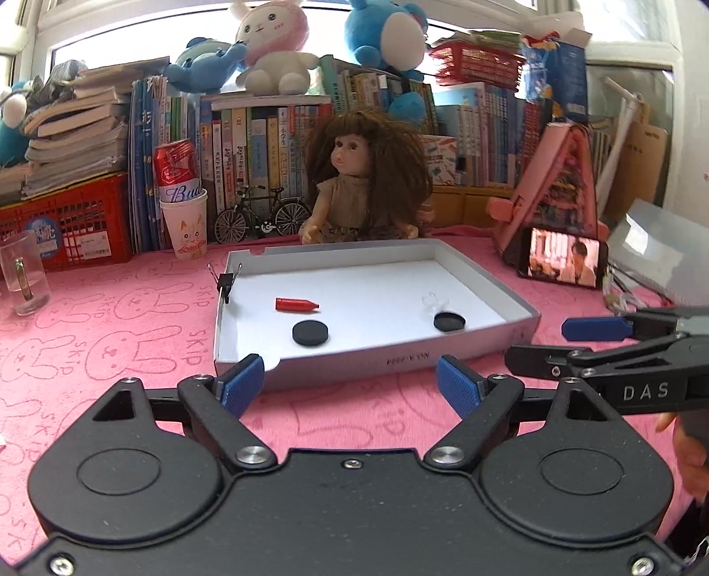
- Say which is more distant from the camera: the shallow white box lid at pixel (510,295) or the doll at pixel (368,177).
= doll
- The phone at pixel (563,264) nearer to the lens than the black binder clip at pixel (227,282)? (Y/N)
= N
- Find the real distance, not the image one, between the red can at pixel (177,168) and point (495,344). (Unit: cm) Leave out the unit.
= 45.5
